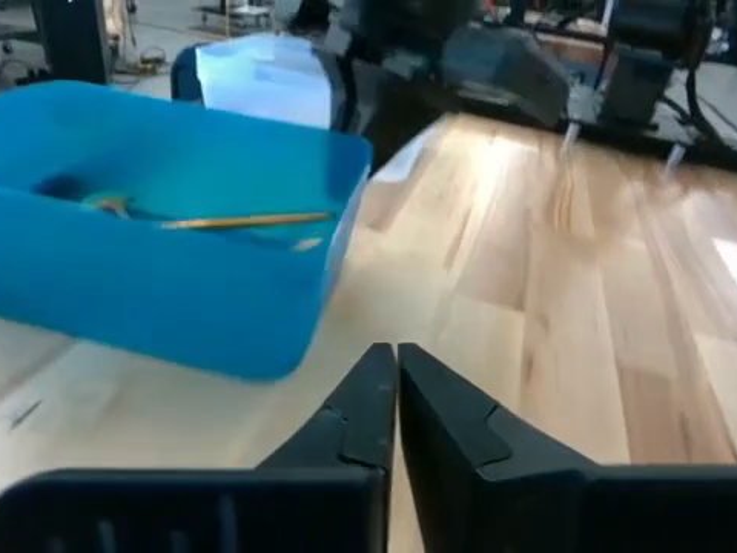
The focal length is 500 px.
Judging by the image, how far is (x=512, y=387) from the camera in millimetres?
219

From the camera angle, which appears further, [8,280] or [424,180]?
[424,180]

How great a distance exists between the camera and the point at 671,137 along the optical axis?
534 millimetres

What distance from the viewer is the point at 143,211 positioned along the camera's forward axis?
29.3 cm

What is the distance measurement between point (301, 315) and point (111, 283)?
0.232ft

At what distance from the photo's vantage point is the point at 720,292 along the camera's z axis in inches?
12.51

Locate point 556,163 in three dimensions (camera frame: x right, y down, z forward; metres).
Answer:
(0.180, -0.108, 0.483)

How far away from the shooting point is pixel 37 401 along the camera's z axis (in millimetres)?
175

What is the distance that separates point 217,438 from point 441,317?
0.415 ft

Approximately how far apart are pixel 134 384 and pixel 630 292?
0.274m

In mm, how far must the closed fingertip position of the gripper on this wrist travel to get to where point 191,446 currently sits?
100

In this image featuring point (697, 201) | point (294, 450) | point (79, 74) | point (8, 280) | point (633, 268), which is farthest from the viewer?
point (79, 74)

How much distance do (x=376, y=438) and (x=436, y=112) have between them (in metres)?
0.238

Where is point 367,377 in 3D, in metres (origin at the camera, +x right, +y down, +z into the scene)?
(0.000, 0.017, 0.086)

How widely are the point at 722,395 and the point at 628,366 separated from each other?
0.042m

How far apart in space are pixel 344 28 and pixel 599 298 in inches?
8.12

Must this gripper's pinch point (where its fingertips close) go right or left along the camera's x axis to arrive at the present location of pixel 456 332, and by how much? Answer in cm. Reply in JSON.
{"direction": "right", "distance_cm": 3.7}

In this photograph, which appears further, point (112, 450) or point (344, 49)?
point (344, 49)

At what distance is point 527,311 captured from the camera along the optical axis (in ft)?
0.889

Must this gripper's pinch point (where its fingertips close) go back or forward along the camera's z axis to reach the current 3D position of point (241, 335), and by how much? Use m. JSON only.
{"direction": "forward", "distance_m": 0.074}

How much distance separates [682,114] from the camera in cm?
56.4

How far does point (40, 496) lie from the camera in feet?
0.110

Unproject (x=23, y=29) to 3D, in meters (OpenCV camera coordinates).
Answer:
(-2.281, -1.630, 3.192)

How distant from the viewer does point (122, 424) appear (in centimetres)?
17.3

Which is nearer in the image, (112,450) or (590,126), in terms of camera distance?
(112,450)

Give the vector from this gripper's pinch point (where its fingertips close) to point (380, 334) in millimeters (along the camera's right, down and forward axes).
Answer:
(-1, 7, 127)

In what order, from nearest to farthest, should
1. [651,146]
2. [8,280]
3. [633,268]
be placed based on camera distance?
[8,280] < [633,268] < [651,146]
